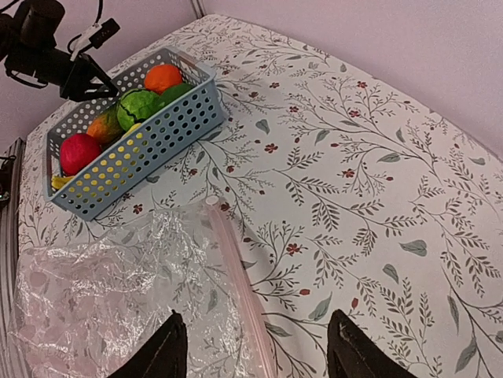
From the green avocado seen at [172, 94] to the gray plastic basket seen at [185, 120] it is 2 inches.
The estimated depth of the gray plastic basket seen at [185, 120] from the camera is 14 inches.
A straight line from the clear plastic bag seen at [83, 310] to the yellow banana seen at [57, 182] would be 7 inches long.
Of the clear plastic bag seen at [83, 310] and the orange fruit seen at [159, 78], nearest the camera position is the clear plastic bag.
